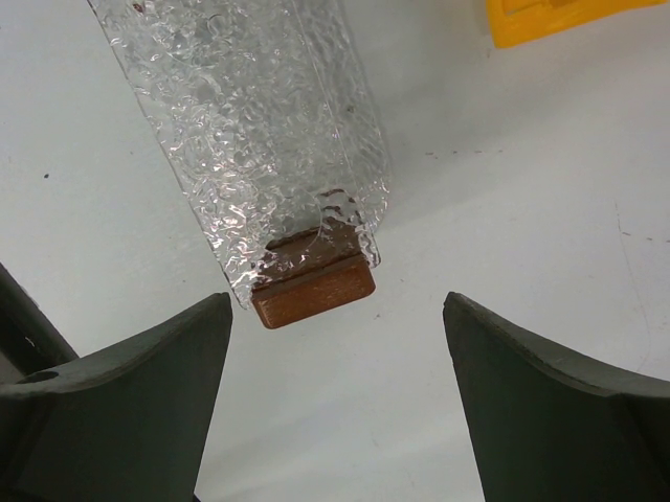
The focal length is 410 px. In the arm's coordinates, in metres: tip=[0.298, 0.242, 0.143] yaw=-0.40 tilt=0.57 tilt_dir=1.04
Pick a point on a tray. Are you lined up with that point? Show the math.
Tray: pixel (263, 136)
Going straight down, the gripper lands at: (328, 253)
Offset right in the picture ≈ -0.028 m
Offset up in the picture ≈ 0.056 m
Picture right, in the arm's axes = (cos(yaw), sin(yaw)) = (cos(-0.40), sin(-0.40)) = (0.921, -0.389)
Picture up, in the arm's axes = (-sin(yaw), cos(yaw)) = (0.389, 0.921)
Move = offset right × picture right + offset up × picture up = -0.028 × (0.921, -0.389) + 0.056 × (0.389, 0.921) = (-0.004, 0.062) m
Goal = tip + move = (0.298, 0.242) + (-0.004, 0.062) = (0.294, 0.304) m
Length of the move = √((-0.004)² + 0.062²) = 0.062 m
Lined up (within 0.02 m)? 0.062 ≥ 0.02, so no
